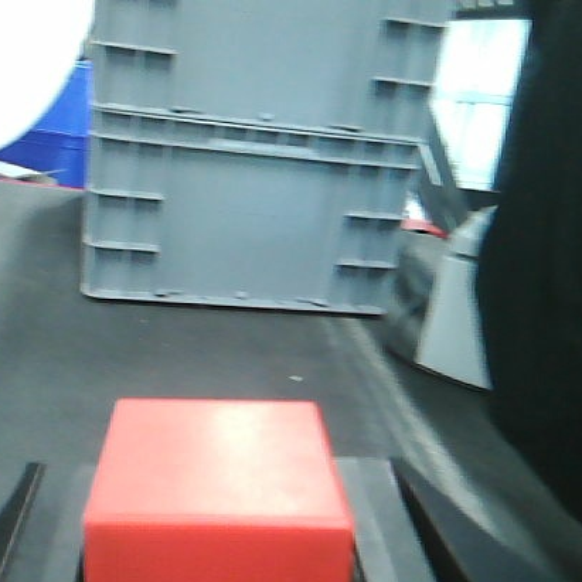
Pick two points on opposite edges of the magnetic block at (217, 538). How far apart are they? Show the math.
True size ≈ 3.4 cm
Edge pixels: (84, 538), (353, 538)
Size in the image = 353 - 84 = 269 px
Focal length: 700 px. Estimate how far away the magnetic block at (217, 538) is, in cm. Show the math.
Distance from the camera = focal length * true size / size in the image = 700 * 3.4 / 269 = 8.8 cm
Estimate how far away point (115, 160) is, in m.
0.817
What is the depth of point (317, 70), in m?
0.803
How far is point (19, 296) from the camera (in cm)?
85.6
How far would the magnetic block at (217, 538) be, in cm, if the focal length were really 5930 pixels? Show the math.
Distance from the camera = focal length * true size / size in the image = 5930 * 3.4 / 269 = 75.0 cm
